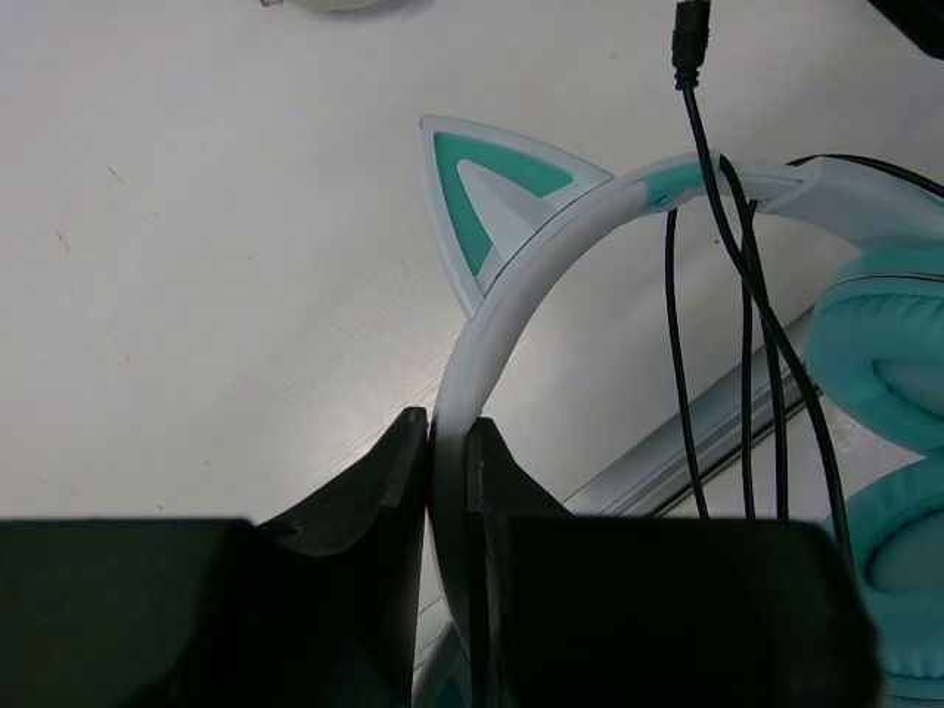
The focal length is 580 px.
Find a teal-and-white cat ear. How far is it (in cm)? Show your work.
Location: (496, 183)
Edges: (420, 124), (531, 237)
Size in pixels = sqrt((531 - 420)^2 + (237 - 124)^2) = 158 px
Physical size ≈ 4.0 cm
Distance = focal length * physical size / size in pixels = 580 * 4.0 / 158 = 14.7 cm
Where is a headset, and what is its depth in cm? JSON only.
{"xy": [519, 207], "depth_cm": 14.3}
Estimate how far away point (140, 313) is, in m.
0.416
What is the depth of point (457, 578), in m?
0.122
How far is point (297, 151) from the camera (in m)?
0.395
